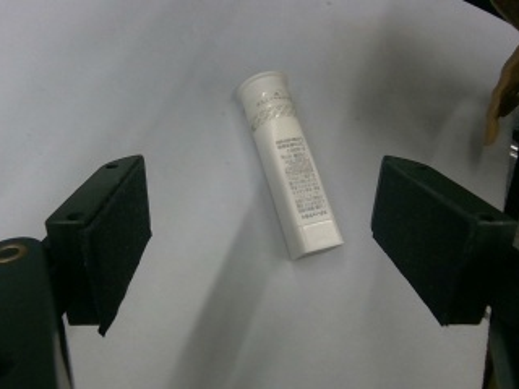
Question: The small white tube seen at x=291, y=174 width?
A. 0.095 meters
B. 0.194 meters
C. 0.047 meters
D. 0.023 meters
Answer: D.

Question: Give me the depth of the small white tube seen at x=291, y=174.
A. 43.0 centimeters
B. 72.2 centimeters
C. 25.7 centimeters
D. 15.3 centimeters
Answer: D.

